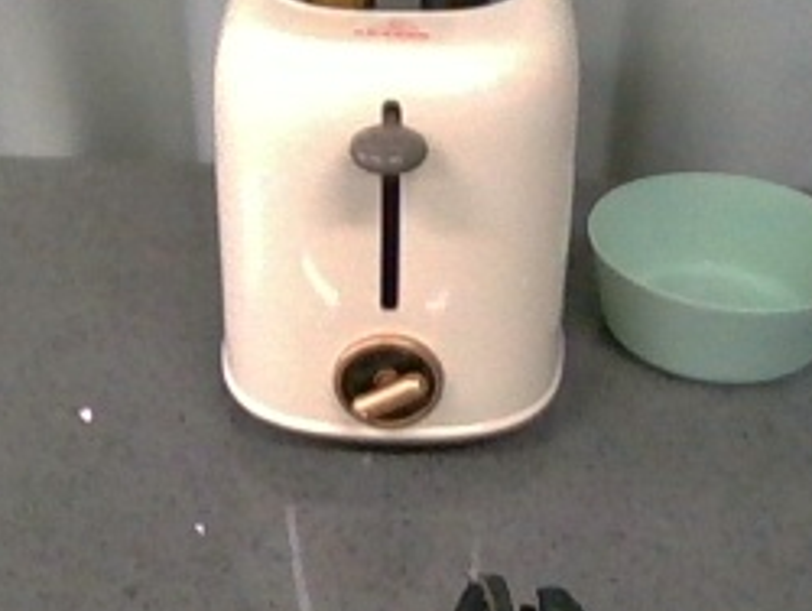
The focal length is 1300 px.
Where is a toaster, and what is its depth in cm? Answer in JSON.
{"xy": [397, 131], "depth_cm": 40.5}
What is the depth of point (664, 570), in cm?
45.1
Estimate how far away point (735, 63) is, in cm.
67.4
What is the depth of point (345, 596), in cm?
43.9
